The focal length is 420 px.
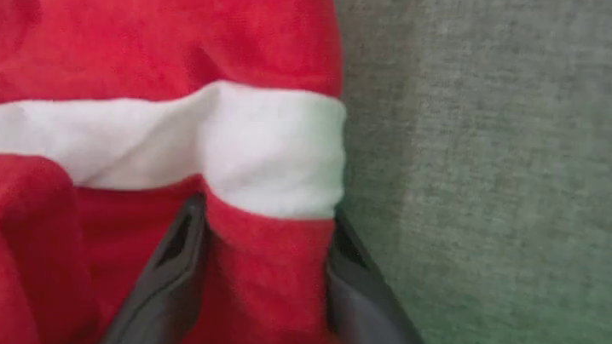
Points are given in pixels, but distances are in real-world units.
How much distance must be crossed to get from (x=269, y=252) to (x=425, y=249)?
0.035 metres

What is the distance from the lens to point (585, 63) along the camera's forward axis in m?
0.088

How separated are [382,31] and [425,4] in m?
0.011

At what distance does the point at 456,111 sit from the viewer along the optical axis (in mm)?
95

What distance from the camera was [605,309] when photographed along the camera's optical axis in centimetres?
8.8

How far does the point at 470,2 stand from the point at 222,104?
59mm

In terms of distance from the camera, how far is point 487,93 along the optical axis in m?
0.093

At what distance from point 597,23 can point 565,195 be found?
0.115ft

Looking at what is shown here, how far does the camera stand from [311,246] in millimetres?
84

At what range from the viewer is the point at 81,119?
0.099 metres

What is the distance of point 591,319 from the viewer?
0.290 ft

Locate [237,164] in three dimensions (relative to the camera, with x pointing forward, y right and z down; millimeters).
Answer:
(86, -14, -1)

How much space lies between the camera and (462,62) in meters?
0.095

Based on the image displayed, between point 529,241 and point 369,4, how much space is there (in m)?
0.062

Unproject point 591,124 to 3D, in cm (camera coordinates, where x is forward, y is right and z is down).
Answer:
(8.7, 5.6, -0.9)

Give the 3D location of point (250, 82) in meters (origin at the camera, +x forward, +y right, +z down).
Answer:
(0.086, -0.012, -0.019)

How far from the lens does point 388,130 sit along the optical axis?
3.87 inches

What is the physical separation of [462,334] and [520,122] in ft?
0.153
